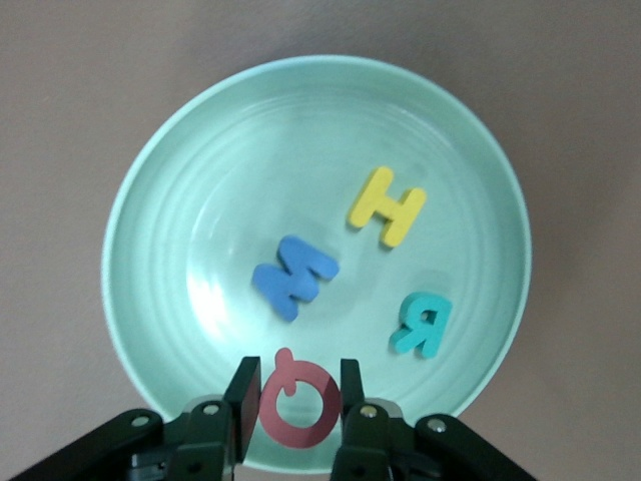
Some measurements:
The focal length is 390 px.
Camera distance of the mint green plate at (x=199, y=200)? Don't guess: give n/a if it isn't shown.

18.2 cm

